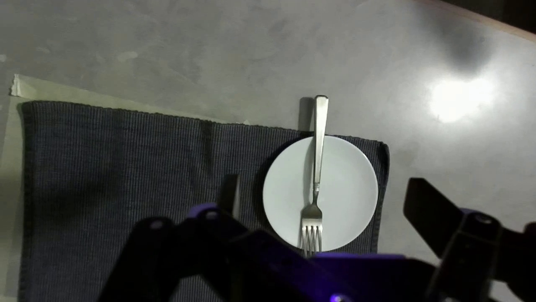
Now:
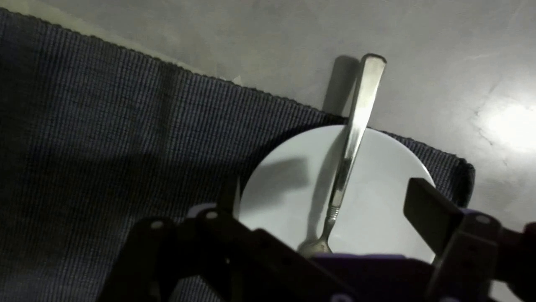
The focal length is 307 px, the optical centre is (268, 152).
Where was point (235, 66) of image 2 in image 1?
[243, 114]
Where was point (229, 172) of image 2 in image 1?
[251, 177]
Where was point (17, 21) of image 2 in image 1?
[109, 112]
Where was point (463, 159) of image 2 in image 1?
[381, 142]
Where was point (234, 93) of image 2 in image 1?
[246, 130]
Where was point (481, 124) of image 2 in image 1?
[386, 120]
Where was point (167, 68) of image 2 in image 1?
[205, 123]
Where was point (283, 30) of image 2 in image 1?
[267, 89]
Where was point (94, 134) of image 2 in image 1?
[167, 170]
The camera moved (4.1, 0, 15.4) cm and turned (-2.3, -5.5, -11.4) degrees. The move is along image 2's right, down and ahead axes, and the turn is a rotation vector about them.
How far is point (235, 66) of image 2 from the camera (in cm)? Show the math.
In image 1: (243, 114)
Lens distortion: small
Without the rotation = (243, 114) rotated by (2.3, 5.5, 11.4) degrees = (282, 100)
Parallax in x = 282 - 235 = 47 px
Pixels from centre = 282 - 268 = 14 px
Depth = (focal length * move right - pixels from centre * move ahead) / parallax = (307 * 4.1 - 14 * 15.4) / 47 = (1258.7 - 215.6) / 47 = 1043.1 / 47 = 22.2 cm
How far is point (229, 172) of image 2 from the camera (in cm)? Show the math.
In image 1: (251, 177)
Lens distortion: small
Without the rotation = (251, 177) rotated by (2.3, 5.5, 11.4) degrees = (277, 164)
Parallax in x = 277 - 229 = 48 px
Pixels from centre = 277 - 268 = 9 px
Depth = (focal length * move right - pixels from centre * move ahead) / parallax = (307 * 4.1 - 9 * 15.4) / 48 = (1258.7 - 138.6) / 48 = 1120.1 / 48 = 23.3 cm
